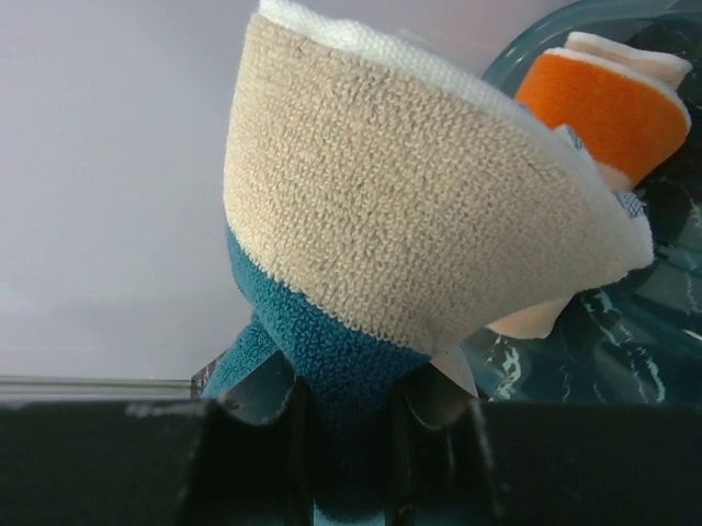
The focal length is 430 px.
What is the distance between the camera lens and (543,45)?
0.29m

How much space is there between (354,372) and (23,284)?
2.013 ft

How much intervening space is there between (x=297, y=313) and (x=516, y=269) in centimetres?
4.7

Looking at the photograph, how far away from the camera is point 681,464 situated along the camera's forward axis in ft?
0.10

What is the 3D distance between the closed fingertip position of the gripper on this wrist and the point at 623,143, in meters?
0.21

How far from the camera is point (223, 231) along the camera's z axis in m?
0.49

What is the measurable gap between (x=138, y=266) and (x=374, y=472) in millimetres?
523

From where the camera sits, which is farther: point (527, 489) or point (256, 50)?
point (256, 50)

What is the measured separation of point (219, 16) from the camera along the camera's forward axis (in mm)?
271

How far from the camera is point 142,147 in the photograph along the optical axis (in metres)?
0.36

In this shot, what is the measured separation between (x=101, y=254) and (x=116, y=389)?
58.6 cm

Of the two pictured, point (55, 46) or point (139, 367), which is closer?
point (55, 46)

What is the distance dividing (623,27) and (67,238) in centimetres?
53.5

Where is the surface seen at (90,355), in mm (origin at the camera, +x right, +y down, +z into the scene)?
(-503, 167, 807)

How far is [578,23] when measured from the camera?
27.9cm

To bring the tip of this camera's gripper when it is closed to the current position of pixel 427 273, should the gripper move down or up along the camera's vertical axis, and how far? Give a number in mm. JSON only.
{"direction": "up", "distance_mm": 18}

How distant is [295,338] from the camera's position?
8.9cm

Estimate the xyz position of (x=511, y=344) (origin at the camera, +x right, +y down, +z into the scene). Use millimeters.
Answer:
(131, 65, 359)

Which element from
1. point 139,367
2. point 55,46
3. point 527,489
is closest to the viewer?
point 527,489

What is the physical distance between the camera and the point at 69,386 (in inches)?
35.39

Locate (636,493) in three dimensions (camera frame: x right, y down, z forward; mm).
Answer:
(20, 16, 30)

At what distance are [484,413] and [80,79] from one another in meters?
0.36

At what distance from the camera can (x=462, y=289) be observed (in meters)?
0.09

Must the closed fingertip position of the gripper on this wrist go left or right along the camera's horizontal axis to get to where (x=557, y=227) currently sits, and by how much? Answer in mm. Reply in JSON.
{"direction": "right", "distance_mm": 44}

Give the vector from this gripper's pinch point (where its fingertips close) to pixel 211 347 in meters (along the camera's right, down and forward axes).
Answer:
(-0.287, 0.141, 0.708)

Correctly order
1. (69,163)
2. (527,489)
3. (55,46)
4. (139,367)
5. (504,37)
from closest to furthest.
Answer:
(527,489) < (55,46) < (504,37) < (69,163) < (139,367)
